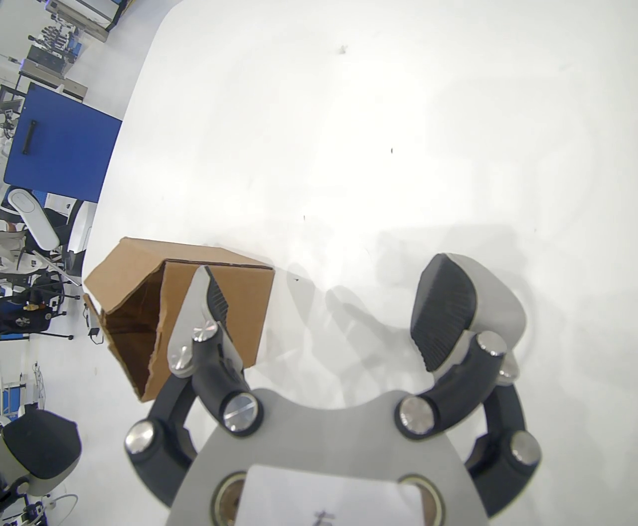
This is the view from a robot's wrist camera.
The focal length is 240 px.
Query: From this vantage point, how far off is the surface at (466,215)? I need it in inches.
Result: 5.1 inches
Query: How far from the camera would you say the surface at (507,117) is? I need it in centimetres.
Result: 12.7 centimetres
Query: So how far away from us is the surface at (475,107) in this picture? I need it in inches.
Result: 5.3 inches
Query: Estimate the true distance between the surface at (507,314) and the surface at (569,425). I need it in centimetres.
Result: 7.4 centimetres
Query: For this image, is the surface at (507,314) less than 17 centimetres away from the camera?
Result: Yes
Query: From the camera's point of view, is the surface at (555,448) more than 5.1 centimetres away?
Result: Yes
